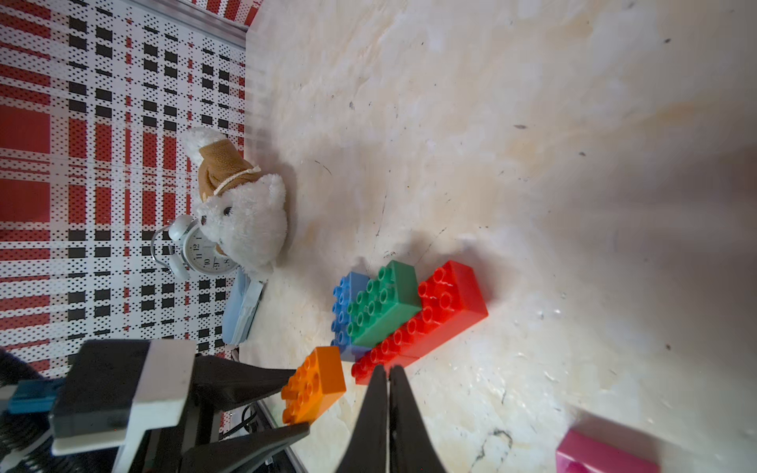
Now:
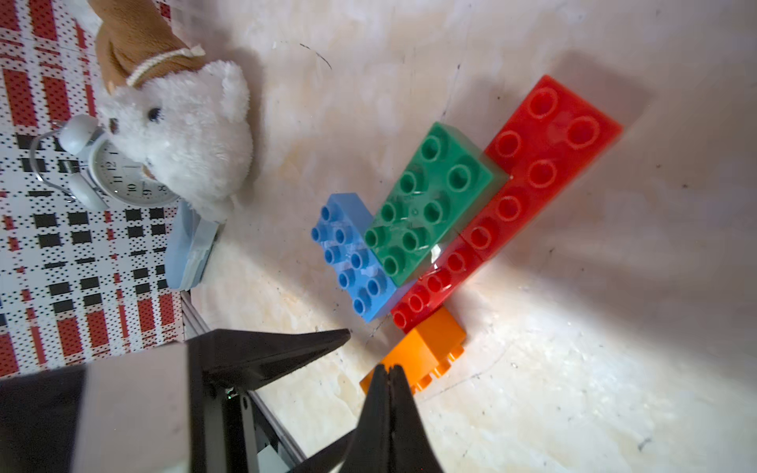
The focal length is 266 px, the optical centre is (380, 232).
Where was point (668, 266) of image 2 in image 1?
[494, 273]
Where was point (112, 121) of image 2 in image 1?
[203, 217]
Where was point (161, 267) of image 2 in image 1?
[219, 328]
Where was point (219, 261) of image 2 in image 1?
[262, 316]
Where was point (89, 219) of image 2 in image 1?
[175, 288]
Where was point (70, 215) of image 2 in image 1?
[163, 286]
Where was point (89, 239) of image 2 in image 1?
[172, 304]
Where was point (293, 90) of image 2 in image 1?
[311, 187]
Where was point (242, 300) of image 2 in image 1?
[276, 347]
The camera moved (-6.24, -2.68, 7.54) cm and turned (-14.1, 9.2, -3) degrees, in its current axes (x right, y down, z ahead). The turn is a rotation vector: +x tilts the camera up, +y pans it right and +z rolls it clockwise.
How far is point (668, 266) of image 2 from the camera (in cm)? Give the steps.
In image 1: (494, 273)
Lens distortion: small
Corrected for the turn = (494, 273) rotated by (14.1, -9.2, 3) degrees = (445, 211)
Disparity in x = 445 - 668 = -223 px
Pixels from centre = 445 - 380 = 65 px
Depth = (focal length * move right - pixels from centre * move ahead) / disparity = (266 * (-6.24) - 65 * 7.54) / (-223) = (-1659.84 - 490.1) / (-223) = -2149.94 / (-223) = 9.6 cm
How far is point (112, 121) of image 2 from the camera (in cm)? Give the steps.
In image 1: (203, 217)
Lens distortion: small
Corrected for the turn = (203, 217) rotated by (14.1, -9.2, 3) degrees = (124, 129)
Disparity in x = 124 - 112 = 12 px
Pixels from centre = 124 - 380 = -256 px
Depth = (focal length * move right - pixels from centre * move ahead) / disparity = (266 * (-6.24) - (-256) * 7.54) / 12 = (-1659.84 - (-1930.24)) / 12 = 270.4 / 12 = 22.5 cm
